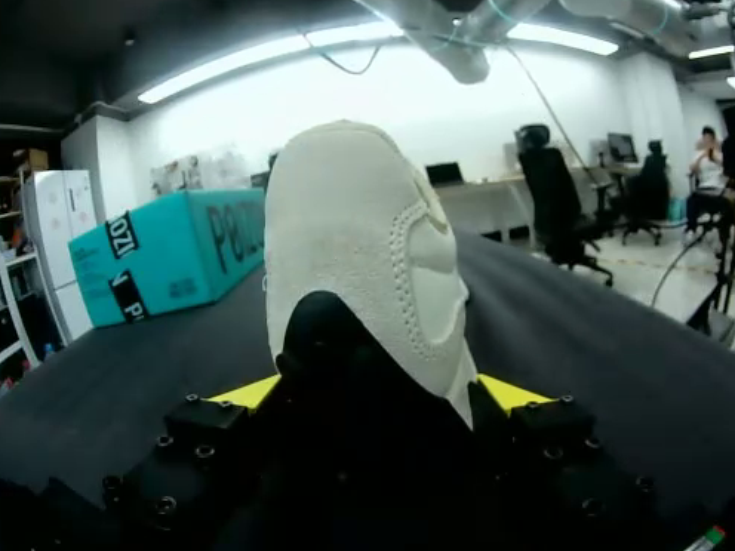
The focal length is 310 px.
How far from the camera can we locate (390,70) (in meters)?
2.80

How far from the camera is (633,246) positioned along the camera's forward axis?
87.14 inches

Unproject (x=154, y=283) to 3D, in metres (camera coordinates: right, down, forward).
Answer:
(-0.303, 0.014, 0.372)

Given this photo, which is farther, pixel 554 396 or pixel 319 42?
pixel 319 42

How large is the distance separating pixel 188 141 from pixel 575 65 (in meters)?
4.95

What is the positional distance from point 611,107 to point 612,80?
48.3 cm

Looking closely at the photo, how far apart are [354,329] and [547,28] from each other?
4.03m

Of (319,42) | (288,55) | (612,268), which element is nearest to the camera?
(612,268)

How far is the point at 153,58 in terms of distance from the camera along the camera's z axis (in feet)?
6.96

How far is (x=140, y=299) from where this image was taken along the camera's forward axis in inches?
14.83

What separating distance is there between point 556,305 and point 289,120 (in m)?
3.28

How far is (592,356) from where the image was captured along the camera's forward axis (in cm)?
13.3

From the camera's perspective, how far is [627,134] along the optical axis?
117.48 inches

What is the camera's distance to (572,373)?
0.13 metres

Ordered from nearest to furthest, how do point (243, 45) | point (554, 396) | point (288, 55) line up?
point (554, 396) → point (243, 45) → point (288, 55)

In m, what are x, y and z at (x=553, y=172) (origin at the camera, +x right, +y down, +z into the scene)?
(1.119, -0.620, 1.579)

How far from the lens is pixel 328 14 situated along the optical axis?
7.359 feet

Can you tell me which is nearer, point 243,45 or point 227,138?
point 243,45

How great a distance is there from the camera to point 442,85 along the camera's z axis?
2853 millimetres

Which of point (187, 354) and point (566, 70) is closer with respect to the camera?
point (187, 354)

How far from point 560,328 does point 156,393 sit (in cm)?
28.6

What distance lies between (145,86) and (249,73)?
3.896ft

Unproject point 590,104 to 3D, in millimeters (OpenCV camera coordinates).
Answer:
(2935, -2263, 2901)
